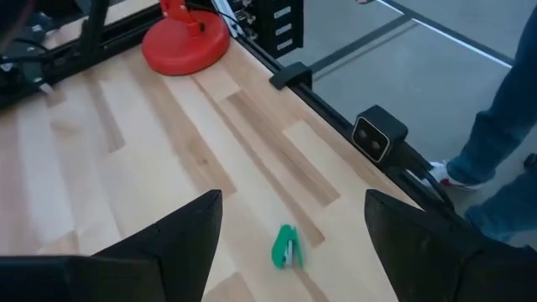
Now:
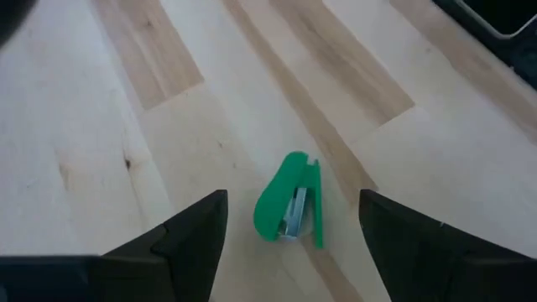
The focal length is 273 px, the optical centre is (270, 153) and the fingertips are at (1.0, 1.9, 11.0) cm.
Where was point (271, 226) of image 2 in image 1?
[279, 260]
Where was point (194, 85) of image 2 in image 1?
[233, 193]
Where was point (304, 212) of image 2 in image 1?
[292, 251]
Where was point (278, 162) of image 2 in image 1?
[278, 229]
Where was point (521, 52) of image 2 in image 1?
[386, 166]
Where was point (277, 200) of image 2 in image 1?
[280, 247]
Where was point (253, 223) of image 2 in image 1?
[271, 259]
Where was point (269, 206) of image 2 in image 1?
[277, 250]
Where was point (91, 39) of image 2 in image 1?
[175, 169]
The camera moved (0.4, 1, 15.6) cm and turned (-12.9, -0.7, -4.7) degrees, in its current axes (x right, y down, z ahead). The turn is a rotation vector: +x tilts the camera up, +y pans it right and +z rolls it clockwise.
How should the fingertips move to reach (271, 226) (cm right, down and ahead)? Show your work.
Same point in image 1: (279, 260)
Lens distortion: small
Without the rotation = (279, 260) rotated by (12.9, 0.7, 4.7) degrees = (276, 194)
Parallax in y = 194 - 226 = -32 px
Pixels from centre = 194 - 153 = 41 px
Depth = (focal length * move down - pixels from centre * move ahead) / parallax = (273 * 1 - 41 * 15.6) / (-32) = (273 - 639.6) / (-32) = -366.6 / (-32) = 11.5 cm
Right of the camera = (x - centre x) * depth / focal length = (271 - 270) * 11.5 / 273 = 0.0 cm
Down from the camera = (y - centre y) * depth / focal length = (226 - 153) * 11.5 / 273 = 3.1 cm
From the fingertips = (right, down, depth) - fingertips = (0.0, 3.1, 11.5) - (1.0, 1.9, 11.0) = (-1.0, 1.2, 0.5) cm
Between the fingers? maybe
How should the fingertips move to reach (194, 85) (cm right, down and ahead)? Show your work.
Same point in image 1: (233, 193)
Lens distortion: small
Without the rotation = (233, 193) rotated by (12.9, 0.7, 4.7) degrees = (236, 128)
Parallax in y = 128 - 85 = 43 px
Pixels from centre = 128 - 153 = -25 px
Depth = (focal length * move down - pixels from centre * move ahead) / parallax = (273 * 1 - (-25) * 15.6) / 43 = (273 - (-390)) / 43 = 663 / 43 = 15.4 cm
Right of the camera = (x - centre x) * depth / focal length = (194 - 270) * 15.4 / 273 = -4.3 cm
Down from the camera = (y - centre y) * depth / focal length = (85 - 153) * 15.4 / 273 = -3.8 cm
From the fingertips = (right, down, depth) - fingertips = (-4.3, -3.8, 15.4) - (1.0, 1.9, 11.0) = (-5.3, -5.7, 4.4) cm
Between the fingers? no
